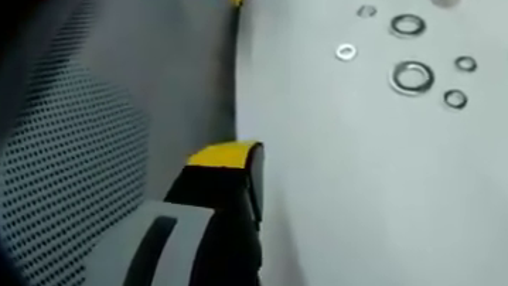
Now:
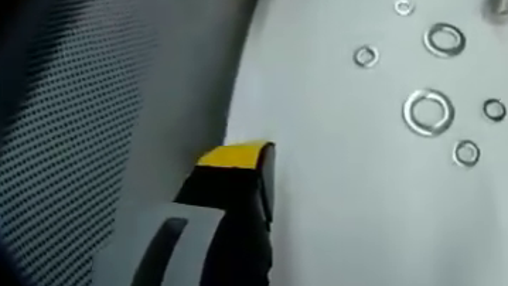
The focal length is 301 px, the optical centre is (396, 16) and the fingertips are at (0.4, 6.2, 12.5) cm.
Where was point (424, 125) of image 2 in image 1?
[410, 87]
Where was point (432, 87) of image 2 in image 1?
[408, 60]
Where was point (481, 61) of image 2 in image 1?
[443, 33]
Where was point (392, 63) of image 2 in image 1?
[369, 52]
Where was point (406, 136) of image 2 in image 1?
[397, 98]
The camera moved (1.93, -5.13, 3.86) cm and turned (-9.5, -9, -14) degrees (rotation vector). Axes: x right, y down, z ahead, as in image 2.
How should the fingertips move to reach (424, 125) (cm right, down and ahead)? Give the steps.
Match in image 1: (410, 87)
Lens distortion: small
Without the rotation = (410, 87) rotated by (9.5, 9, 14) degrees = (445, 44)
Disparity in y = 44 − 125 = -81 px
Pixels from centre = 44 − 16 = 28 px
Depth = (focal length × move down − pixels from centre × move ahead) / disparity = (301 × (-5.13) − 28 × 3.86) / (-81) = (-1544.13 − 108.08) / (-81) = -1652.21 / (-81) = 20.4 cm
Right of the camera ≈ 2.0 cm
Down from the camera ≈ 7.8 cm
From the fingertips = (right, down, depth) − fingertips = (2.0, 7.8, 20.4) − (0.4, 6.2, 12.5) = (1.6, 1.6, 7.9) cm
Would closing now pinch that exact spot? no
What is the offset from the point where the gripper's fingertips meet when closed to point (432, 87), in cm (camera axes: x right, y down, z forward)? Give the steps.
Match in image 1: (408, 60)
Lens distortion: small
Without the rotation = (408, 60) rotated by (9.5, 9, 14) degrees = (450, 18)
Disparity in y = 18 − 87 = -69 px
Pixels from centre = 18 − 16 = 2 px
Depth = (focal length × move down − pixels from centre × move ahead) / disparity = (301 × (-5.13) − 2 × 3.86) / (-69) = (-1544.13 − 7.72) / (-69) = -1551.85 / (-69) = 22.5 cm
Right of the camera = (x − centre x) × depth / focal length = (432 − 396) × 22.5 / 301 = 2.7 cm
Down from the camera = (y − centre y) × depth / focal length = (87 − 16) × 22.5 / 301 = 5.3 cm
From the fingertips = (right, down, depth) − fingertips = (2.7, 5.3, 22.5) − (0.4, 6.2, 12.5) = (2.3, -0.9, 10.0) cm
Would closing now pinch that exact spot? no
